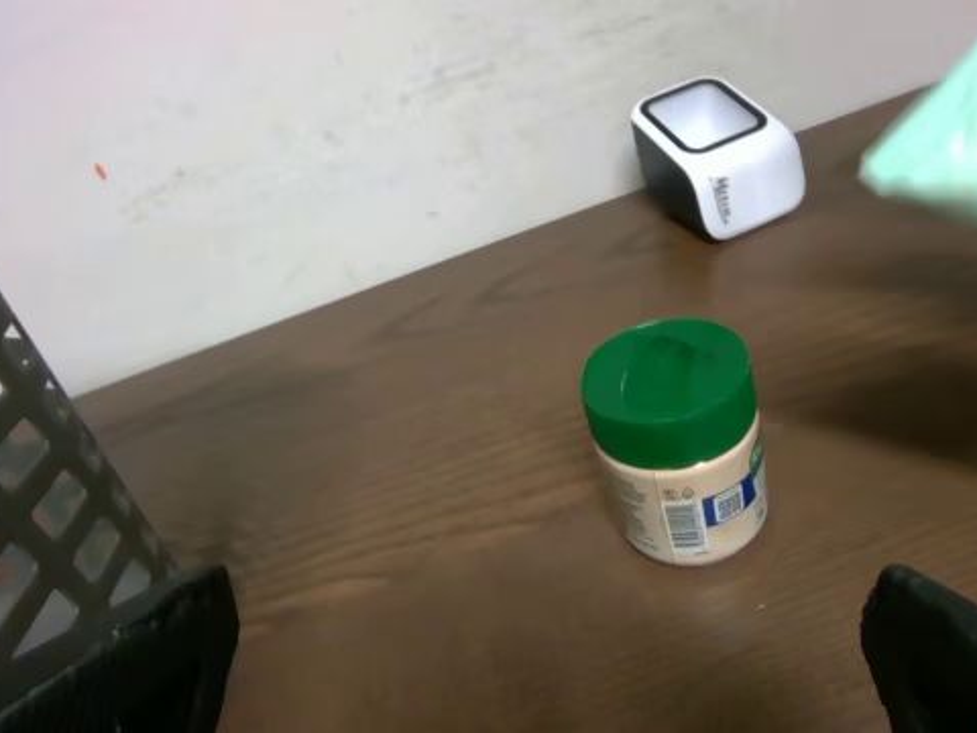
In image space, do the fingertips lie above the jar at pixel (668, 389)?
No.
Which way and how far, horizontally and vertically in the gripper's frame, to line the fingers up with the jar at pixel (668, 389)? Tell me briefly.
Move 4.7 cm right and 4.3 cm down.
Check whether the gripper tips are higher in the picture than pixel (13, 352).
No.
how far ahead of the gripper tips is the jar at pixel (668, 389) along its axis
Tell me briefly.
Around 14.6 cm forward.
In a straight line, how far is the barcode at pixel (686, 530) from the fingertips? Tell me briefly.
Estimated at 17.9 cm.
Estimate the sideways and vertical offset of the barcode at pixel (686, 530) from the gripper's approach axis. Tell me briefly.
Go 5.7 cm right and 10.1 cm down.
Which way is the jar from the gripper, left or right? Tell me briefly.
The jar? right.
